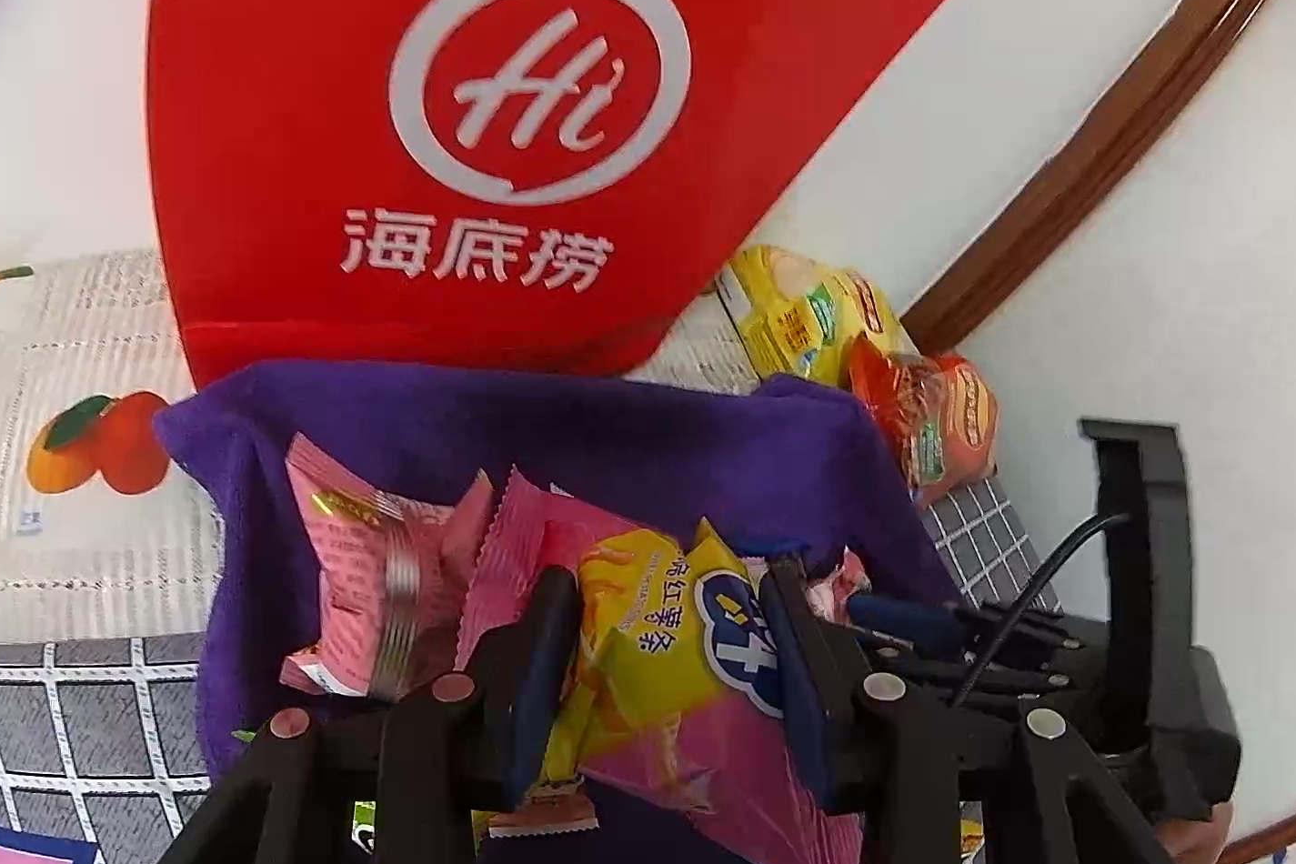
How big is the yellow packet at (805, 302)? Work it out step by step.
Real span: about 10.3 cm
Endpoints: (778, 247), (844, 381)
Apparent span = sqrt((844 - 778)^2 + (381 - 247)^2) = 149 px
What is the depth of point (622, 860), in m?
0.162
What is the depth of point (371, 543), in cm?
13.0
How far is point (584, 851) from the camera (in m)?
0.159
